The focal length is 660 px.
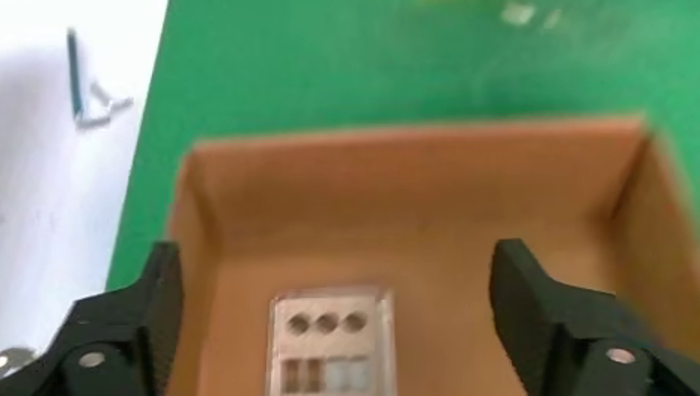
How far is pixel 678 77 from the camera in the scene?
34.8 centimetres

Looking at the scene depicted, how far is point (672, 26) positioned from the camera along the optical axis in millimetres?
371

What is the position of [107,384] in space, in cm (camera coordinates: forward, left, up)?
(10.0, 3.9, -3.0)

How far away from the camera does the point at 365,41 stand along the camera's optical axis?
378 mm

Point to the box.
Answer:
(437, 188)

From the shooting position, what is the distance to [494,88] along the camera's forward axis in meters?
0.350

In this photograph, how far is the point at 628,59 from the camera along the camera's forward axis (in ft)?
1.174

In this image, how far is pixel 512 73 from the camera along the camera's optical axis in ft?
1.166

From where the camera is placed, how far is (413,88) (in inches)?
13.91

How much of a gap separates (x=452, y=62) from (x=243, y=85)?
114mm

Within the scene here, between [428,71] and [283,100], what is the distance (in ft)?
0.259

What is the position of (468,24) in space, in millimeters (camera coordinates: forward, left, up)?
(381, -66, 97)

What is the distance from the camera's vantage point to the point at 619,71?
1.156ft
